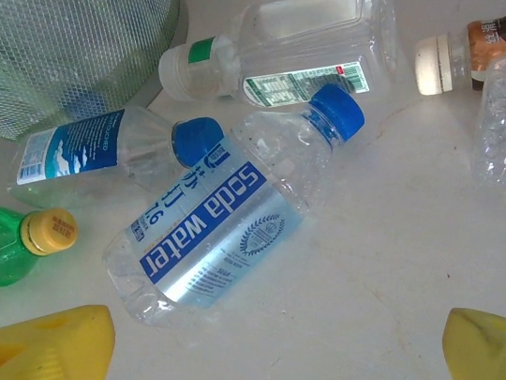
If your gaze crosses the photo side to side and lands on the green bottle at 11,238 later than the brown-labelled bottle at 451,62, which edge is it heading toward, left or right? left
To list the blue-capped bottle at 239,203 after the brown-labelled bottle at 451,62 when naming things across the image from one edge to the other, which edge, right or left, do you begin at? right
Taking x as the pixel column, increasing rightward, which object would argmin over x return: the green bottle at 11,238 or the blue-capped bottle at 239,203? the green bottle
